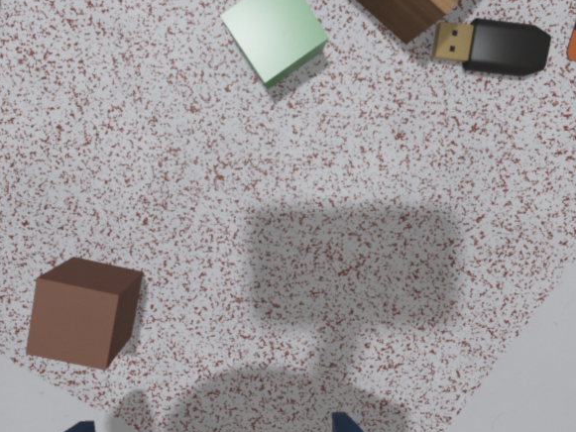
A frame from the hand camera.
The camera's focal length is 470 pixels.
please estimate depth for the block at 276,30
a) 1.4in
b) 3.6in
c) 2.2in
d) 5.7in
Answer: d)
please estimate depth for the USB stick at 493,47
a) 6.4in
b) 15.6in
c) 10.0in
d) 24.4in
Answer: a)
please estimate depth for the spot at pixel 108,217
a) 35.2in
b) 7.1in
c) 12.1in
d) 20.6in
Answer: b)
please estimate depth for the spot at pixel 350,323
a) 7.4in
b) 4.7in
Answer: a)
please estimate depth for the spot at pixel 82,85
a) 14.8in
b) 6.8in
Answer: b)
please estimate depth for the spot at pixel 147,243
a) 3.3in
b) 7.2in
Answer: b)
